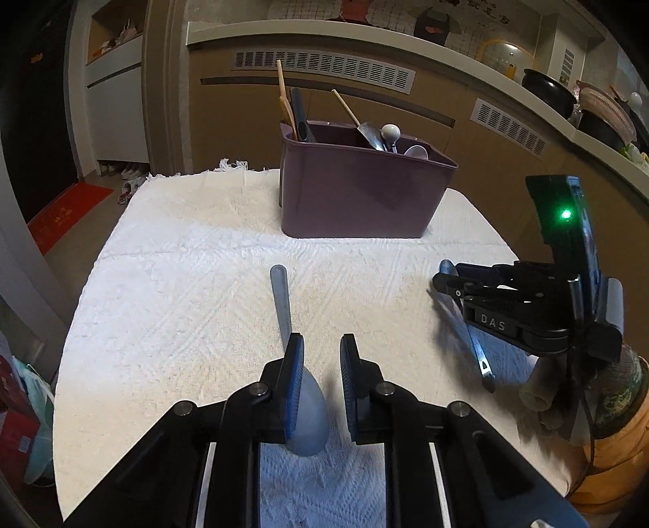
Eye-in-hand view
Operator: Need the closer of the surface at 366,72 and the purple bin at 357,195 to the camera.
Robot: The purple bin at 357,195 is nearer the lens.
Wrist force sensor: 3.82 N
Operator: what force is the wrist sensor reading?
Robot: The wrist force sensor reads 3.82 N.
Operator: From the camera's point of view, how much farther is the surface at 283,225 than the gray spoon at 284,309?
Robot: The surface at 283,225 is 58 millimetres farther back.
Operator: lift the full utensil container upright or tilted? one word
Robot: Upright
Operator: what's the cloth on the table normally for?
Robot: It covers the table to protect its surface.
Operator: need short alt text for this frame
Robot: Robot gripper over a table with kitchen utensils
